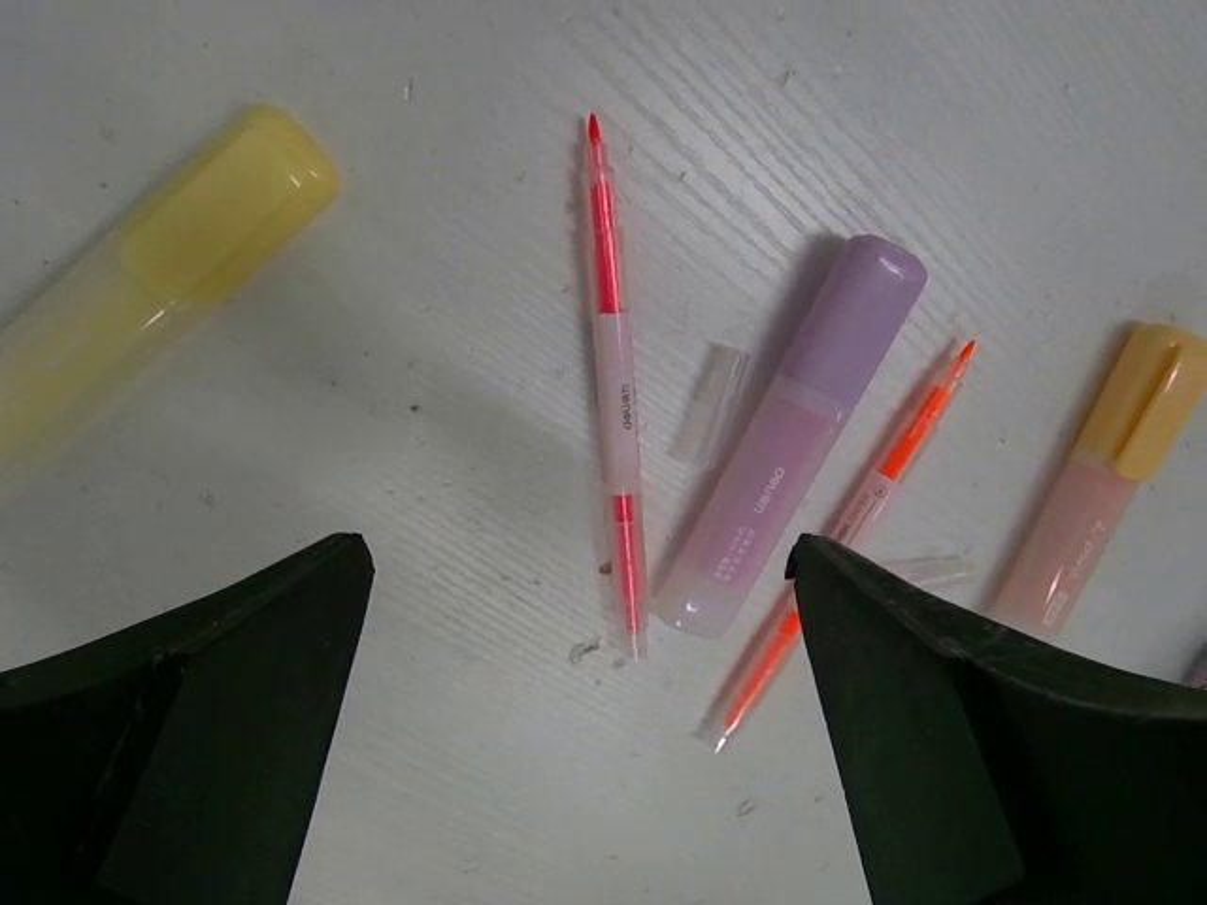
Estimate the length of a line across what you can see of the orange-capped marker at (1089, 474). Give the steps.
Actual size ~ 2.2 cm
Edges: (1065, 461), (1131, 497)
Size in the image = sqrt((1131 - 1065)**2 + (497 - 461)**2) = 75 px
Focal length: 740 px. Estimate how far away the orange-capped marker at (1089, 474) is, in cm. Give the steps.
Depth = focal length * actual size / size in the image = 740 * 2.2 / 75 = 21.7 cm
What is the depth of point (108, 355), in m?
0.161
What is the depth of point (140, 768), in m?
0.075
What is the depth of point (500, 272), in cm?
18.0
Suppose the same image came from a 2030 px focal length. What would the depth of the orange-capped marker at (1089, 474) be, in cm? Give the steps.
Depth = focal length * actual size / size in the image = 2030 * 2.2 / 75 = 59.5 cm
